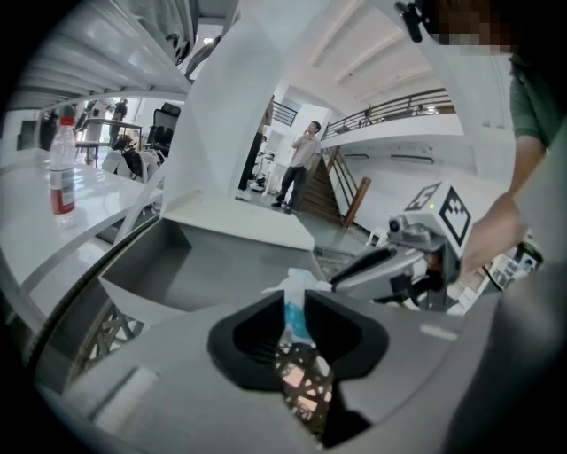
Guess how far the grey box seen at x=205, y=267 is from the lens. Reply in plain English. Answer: 0.17 m.
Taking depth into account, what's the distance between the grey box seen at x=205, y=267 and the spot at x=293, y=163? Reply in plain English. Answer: They're about 2.23 m apart.
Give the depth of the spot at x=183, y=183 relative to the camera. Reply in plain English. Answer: Close to 0.32 m.
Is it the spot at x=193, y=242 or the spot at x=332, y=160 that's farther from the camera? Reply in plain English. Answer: The farther one is the spot at x=332, y=160.
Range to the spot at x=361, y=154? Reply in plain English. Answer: Depth: 3.62 m.
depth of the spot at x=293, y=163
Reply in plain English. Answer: The depth is 2.10 m.
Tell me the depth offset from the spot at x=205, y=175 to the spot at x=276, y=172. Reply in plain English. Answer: Around 2.19 m deeper.
